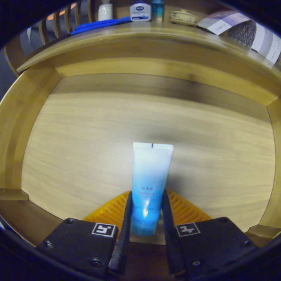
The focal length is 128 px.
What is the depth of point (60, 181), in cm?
15.2
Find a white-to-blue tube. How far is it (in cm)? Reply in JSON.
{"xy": [149, 183], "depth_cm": 12.0}
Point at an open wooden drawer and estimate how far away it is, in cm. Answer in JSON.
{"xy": [146, 129], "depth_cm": 17.9}
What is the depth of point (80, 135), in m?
0.17
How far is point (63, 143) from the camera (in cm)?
16.8
